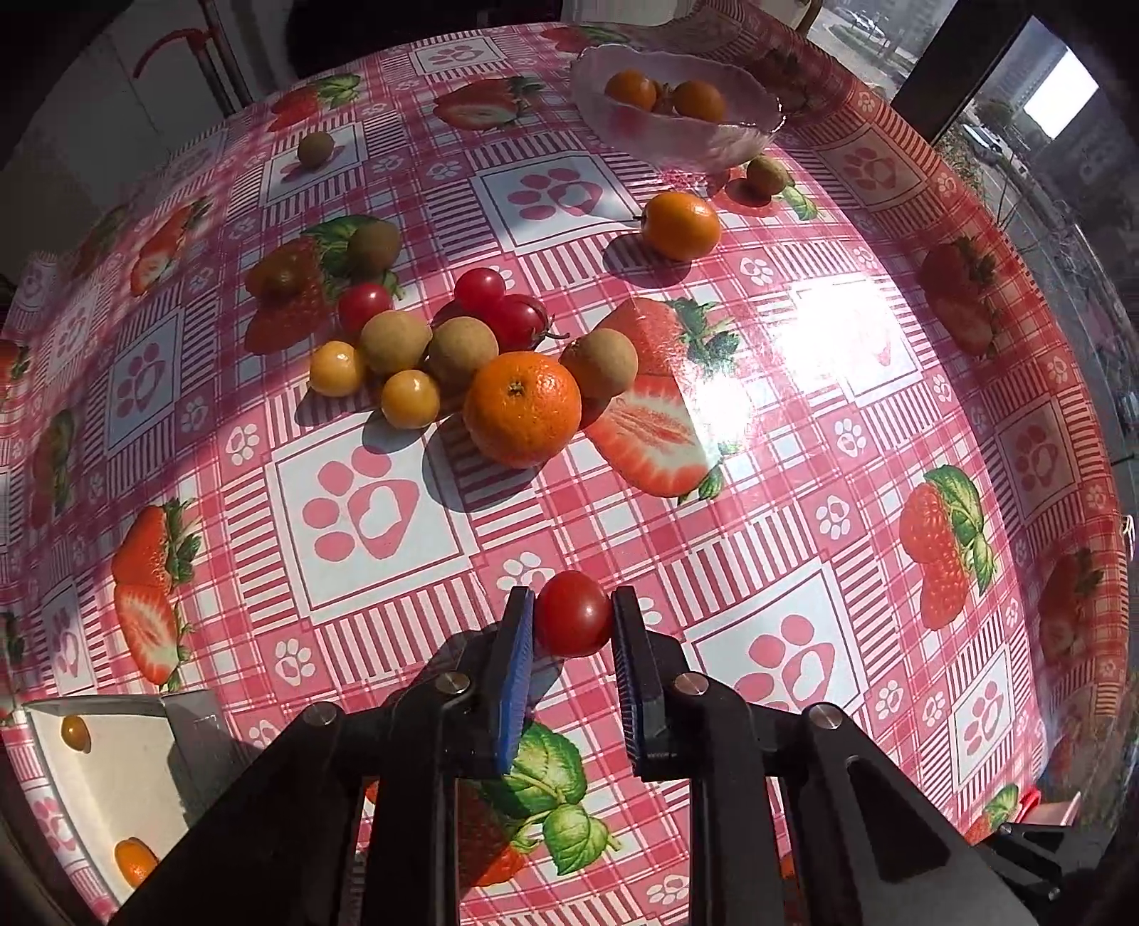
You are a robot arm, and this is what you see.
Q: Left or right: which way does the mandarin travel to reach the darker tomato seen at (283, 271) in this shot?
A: left
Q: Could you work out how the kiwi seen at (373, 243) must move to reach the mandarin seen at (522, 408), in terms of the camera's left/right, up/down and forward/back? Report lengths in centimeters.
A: 7.1 cm right, 8.1 cm down and 2.4 cm back
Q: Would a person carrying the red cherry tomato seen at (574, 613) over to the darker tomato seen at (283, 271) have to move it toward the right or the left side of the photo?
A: left
